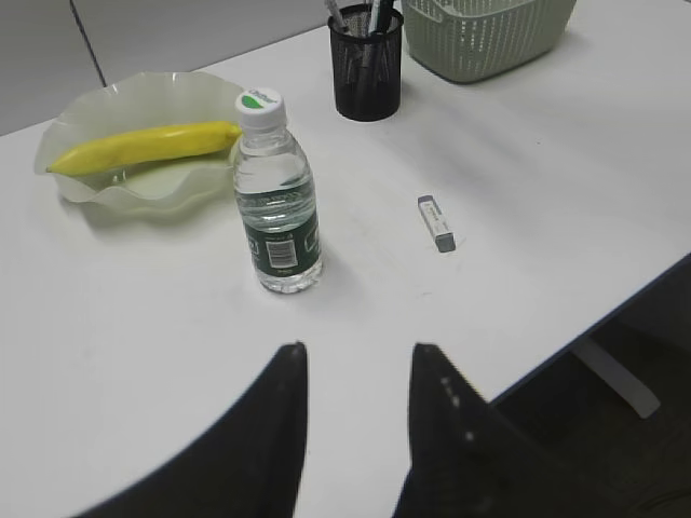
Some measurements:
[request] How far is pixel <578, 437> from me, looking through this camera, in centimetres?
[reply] Roughly 108.8 cm.
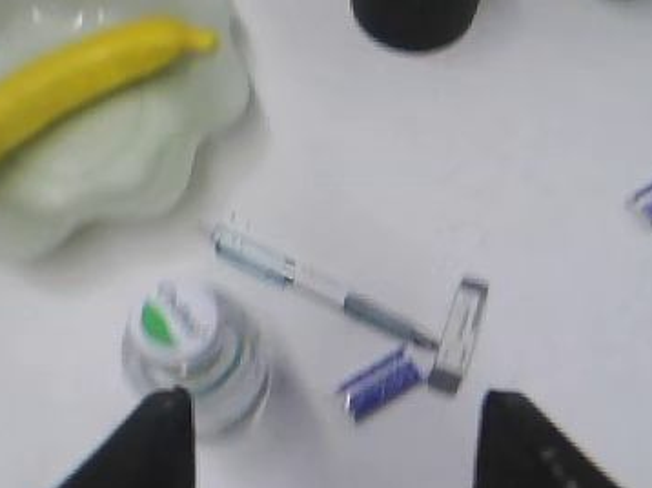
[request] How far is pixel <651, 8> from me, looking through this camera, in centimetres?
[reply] Roughly 55.6 cm.
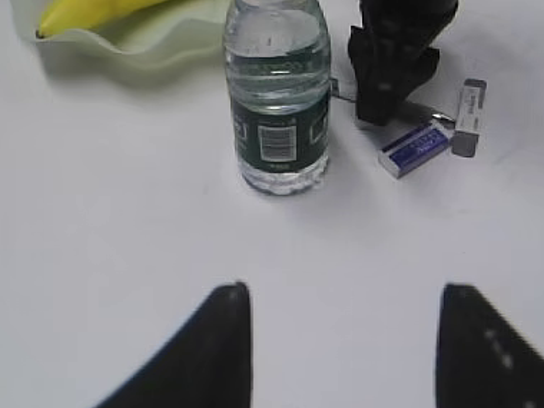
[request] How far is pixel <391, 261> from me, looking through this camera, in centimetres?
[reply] Roughly 41.1 cm.
